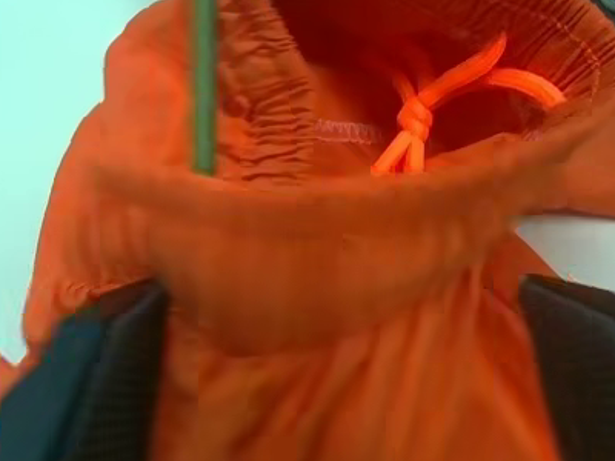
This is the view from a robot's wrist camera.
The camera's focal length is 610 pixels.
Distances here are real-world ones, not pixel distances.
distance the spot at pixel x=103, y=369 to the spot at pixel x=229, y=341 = 0.03m.
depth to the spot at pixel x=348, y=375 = 0.11m.
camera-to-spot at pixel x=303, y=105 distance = 0.11m.
